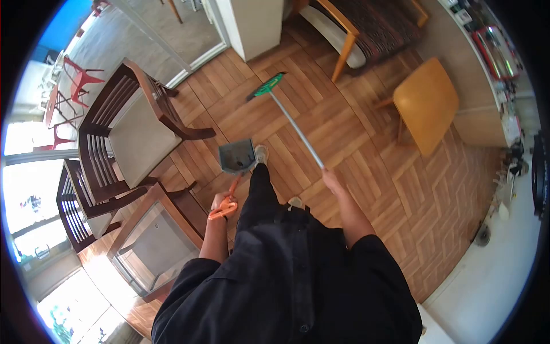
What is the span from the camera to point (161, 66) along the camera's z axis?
4.010 ft

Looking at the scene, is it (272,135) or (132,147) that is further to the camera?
(272,135)

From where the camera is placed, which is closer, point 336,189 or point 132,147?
point 336,189

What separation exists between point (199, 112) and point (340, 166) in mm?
1277

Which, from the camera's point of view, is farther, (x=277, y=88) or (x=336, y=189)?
(x=277, y=88)

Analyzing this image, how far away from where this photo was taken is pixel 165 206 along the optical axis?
2.726 ft

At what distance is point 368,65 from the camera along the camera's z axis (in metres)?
1.270

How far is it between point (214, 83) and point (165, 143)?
0.738 meters

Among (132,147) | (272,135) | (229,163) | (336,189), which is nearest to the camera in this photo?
(336,189)

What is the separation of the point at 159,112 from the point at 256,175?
29.45 inches

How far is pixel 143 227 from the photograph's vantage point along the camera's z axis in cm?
148.7

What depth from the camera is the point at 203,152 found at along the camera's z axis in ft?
4.555

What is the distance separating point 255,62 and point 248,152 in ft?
2.637

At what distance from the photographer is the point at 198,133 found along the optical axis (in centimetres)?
113.4

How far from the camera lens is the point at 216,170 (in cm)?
141.0

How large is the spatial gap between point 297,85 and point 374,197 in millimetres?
1195

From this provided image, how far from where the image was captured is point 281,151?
54.21 inches

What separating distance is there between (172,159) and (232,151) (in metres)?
0.638

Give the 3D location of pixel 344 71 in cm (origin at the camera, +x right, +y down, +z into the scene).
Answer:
(62.6, -94.8, 132.1)

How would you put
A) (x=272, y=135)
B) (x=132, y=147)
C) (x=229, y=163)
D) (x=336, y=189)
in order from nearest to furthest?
(x=336, y=189), (x=132, y=147), (x=229, y=163), (x=272, y=135)

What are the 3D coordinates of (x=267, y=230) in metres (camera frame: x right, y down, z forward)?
(-0.017, 0.122, 0.385)

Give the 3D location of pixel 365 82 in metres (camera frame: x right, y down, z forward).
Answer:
(0.872, -0.892, 1.374)

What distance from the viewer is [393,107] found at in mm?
1365
